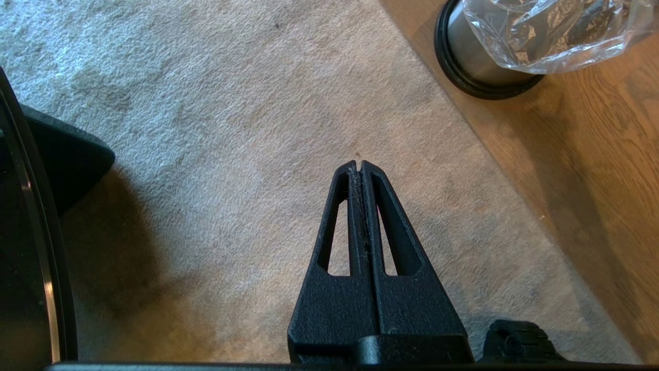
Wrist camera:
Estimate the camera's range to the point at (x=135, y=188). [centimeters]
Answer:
64.1 centimeters
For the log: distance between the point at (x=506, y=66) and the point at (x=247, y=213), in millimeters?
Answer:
478 millimeters
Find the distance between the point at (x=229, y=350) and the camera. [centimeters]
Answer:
64.4 centimeters
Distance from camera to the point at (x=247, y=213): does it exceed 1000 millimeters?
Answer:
no
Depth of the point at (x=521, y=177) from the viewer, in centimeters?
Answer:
64.9 centimeters
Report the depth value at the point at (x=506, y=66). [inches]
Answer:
15.1 inches
